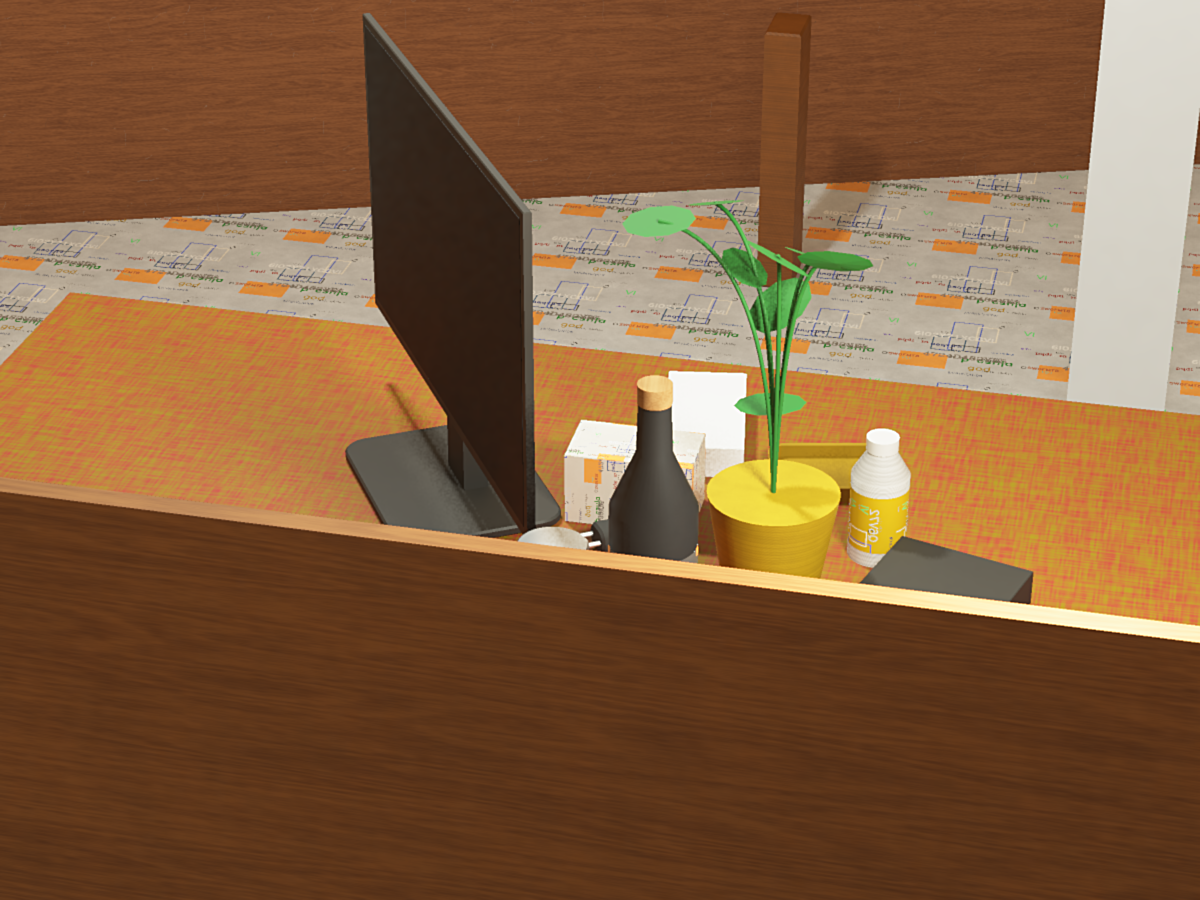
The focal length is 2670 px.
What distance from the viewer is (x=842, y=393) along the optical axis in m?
2.819

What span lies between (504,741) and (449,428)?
0.721m

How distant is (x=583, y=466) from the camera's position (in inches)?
100.44

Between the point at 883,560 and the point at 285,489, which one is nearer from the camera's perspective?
the point at 883,560

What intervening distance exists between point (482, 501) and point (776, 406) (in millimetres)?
367

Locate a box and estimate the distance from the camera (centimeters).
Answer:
[711, 414], 270.6 centimeters

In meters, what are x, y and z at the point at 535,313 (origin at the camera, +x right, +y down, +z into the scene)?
(-0.121, -0.256, 4.993)

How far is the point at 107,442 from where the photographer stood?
107.21 inches

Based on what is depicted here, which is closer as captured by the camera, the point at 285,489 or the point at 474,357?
the point at 474,357

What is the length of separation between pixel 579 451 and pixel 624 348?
2320 mm

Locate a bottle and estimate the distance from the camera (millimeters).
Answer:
(877, 499), 2475 millimeters

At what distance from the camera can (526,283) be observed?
226.5 cm

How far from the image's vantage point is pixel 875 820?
191.3 centimetres

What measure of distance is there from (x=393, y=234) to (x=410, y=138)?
156 mm

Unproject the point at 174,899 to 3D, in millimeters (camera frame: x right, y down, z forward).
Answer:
(-336, 355, 2108)

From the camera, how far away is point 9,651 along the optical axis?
2.027 m

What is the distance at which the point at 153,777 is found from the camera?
6.735ft

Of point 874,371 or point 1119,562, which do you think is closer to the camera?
point 1119,562

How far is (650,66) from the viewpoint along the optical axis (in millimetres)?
5355
